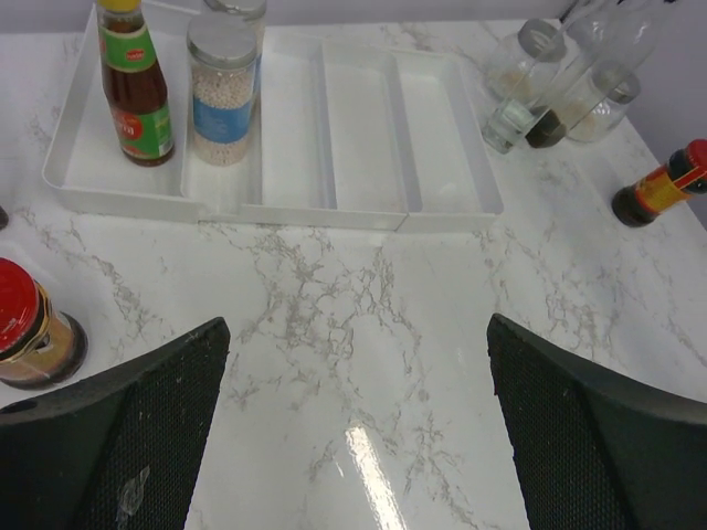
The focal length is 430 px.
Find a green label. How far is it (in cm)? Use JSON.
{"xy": [144, 133], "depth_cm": 41.6}
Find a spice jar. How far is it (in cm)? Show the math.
Pixel: (222, 43)
Edges: (192, 88), (252, 88)
Apparent size = 252 - 192 = 60 px
True size ~ 5.4 cm
Depth = focal length * true size / apparent size = 430 * 5.4 / 60 = 38.7 cm
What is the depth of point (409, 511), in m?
0.403
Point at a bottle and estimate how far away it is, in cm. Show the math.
Pixel: (134, 80)
Edges: (103, 90), (161, 72)
Apparent size = sqrt((161 - 103)**2 + (90 - 72)**2) = 61 px
True size ~ 5.3 cm
Depth = focal length * true size / apparent size = 430 * 5.3 / 61 = 37.4 cm
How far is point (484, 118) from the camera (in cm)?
65.4
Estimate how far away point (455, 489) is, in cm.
42.4
